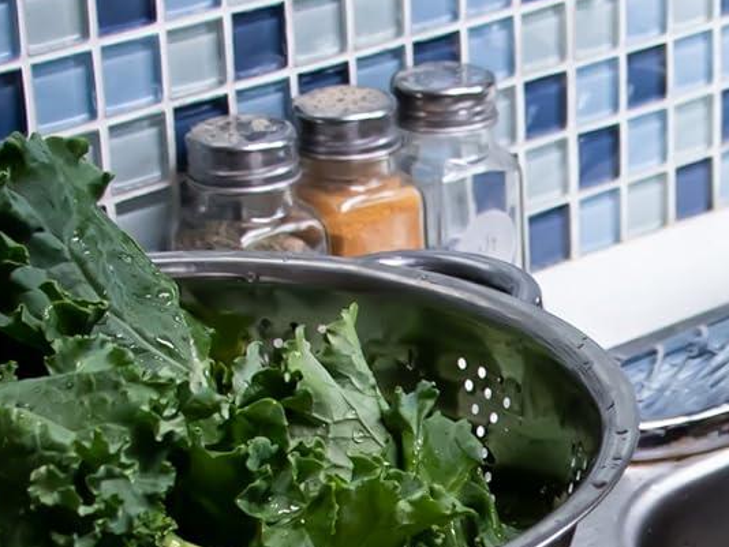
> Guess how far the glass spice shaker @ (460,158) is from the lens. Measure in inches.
42.8 in
